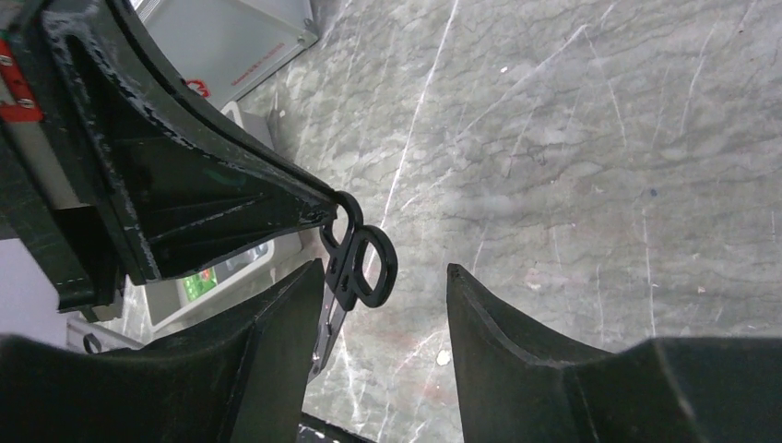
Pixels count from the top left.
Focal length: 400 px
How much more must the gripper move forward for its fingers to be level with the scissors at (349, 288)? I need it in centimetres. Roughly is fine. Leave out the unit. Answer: 1
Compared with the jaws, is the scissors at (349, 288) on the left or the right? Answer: left
